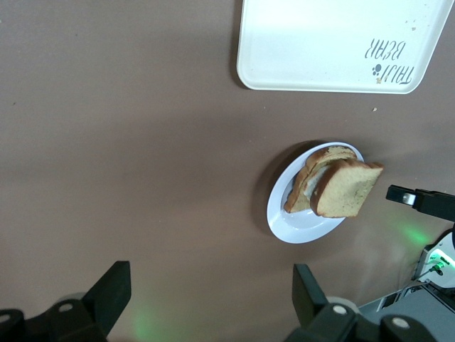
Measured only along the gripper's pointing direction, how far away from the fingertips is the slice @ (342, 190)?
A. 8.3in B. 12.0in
B.
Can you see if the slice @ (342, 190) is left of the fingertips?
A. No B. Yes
A.
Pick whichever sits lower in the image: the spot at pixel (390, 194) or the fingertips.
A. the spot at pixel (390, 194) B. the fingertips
B.
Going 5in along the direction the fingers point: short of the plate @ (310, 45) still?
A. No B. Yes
B.
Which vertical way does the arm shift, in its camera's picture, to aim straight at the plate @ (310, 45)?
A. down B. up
B.
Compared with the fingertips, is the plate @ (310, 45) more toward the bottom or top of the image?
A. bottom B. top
B.
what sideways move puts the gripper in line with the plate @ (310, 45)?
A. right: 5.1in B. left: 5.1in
A.
